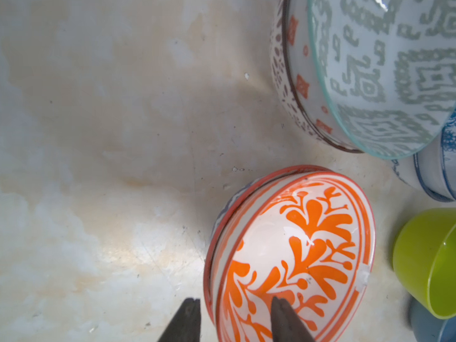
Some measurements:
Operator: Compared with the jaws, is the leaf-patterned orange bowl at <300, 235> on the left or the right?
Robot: Going by the photo, right.
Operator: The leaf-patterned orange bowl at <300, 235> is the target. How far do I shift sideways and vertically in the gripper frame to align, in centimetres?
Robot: Move 5.6 cm right and 2.0 cm down.
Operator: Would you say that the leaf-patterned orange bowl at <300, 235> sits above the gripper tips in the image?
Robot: Yes.
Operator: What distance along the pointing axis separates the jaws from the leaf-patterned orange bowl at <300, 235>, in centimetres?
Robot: Estimated 6.5 cm.
